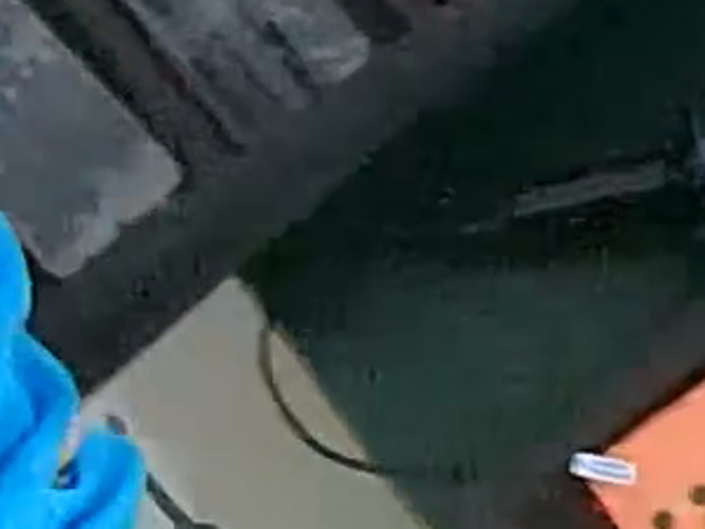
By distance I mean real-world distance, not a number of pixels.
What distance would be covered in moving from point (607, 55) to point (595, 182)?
67mm

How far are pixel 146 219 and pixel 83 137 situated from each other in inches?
1.97

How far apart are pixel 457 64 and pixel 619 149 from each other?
0.106 metres

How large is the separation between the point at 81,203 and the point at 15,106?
0.184 feet

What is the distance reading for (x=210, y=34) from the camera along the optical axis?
0.673 meters

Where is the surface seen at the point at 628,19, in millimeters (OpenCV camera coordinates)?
(136, -120, 709)

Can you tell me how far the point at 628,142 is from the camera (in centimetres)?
73.5

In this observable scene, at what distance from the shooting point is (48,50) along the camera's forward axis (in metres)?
0.665

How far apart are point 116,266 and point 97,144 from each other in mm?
58

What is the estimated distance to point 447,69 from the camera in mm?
683

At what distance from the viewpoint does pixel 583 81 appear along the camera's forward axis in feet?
2.385

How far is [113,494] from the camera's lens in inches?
17.30

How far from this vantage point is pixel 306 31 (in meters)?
0.670

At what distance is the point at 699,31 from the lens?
709 millimetres

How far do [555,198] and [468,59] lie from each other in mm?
101

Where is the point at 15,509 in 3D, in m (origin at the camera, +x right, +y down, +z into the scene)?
(-0.097, 0.071, 0.414)

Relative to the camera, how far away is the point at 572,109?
734mm

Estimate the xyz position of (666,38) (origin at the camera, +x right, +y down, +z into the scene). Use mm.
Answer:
(156, -112, 712)
